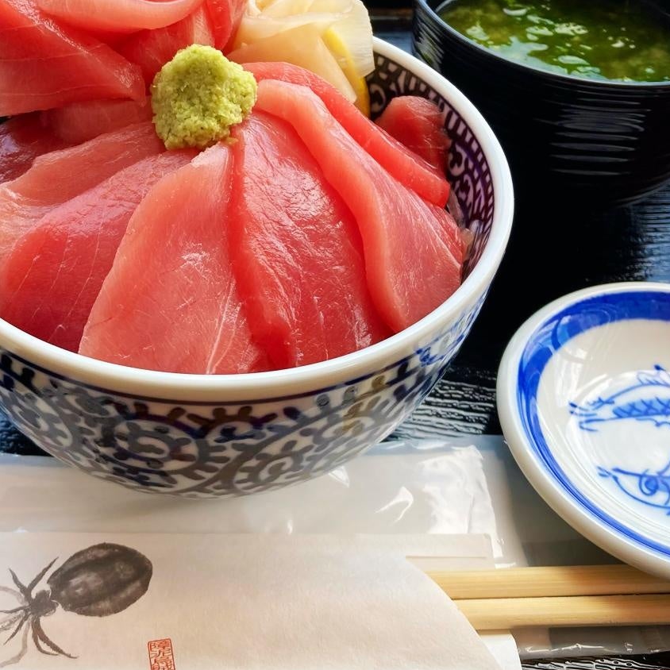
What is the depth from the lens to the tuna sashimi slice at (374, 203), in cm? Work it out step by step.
Edge pixels: (279, 79), (422, 318)
True size across the line of sight ≈ 6.9 cm
Apparent size = √((422 − 279)² + (318 − 79)²) = 279 px
Focal length ≈ 1070 px
Depth = focal length × true size ÷ apparent size = 1070 × 6.9 ÷ 279 = 26.5 cm
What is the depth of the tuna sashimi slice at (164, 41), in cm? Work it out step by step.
Edge pixels: (128, 60), (204, 10)
True size across the line of sight ≈ 2.4 cm
Apparent size = √((204 − 128)² + (60 − 10)²) = 91 px
Depth = focal length × true size ÷ apparent size = 1070 × 2.4 ÷ 91 = 28.2 cm
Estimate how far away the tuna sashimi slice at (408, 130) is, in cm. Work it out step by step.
Edge pixels: (374, 121), (446, 176)
True size across the line of sight ≈ 2.6 cm
Apparent size = √((446 − 374)² + (176 − 121)²) = 91 px
Depth = focal length × true size ÷ apparent size = 1070 × 2.6 ÷ 91 = 30.6 cm
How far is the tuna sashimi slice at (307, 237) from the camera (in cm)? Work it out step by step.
Edge pixels: (255, 108), (325, 359)
True size across the line of sight ≈ 6.3 cm
Apparent size = √((325 − 255)² + (359 − 108)²) = 261 px
Depth = focal length × true size ÷ apparent size = 1070 × 6.3 ÷ 261 = 25.8 cm
